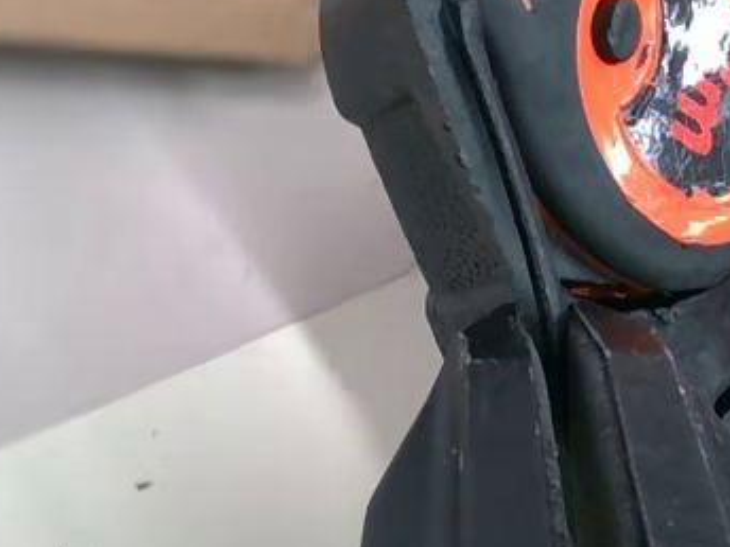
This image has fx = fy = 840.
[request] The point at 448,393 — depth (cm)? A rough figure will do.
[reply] I'd say 8 cm.
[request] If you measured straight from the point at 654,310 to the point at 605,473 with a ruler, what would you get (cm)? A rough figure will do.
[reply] Approximately 4 cm.
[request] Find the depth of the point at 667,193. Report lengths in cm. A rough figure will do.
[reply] It's about 10 cm away.
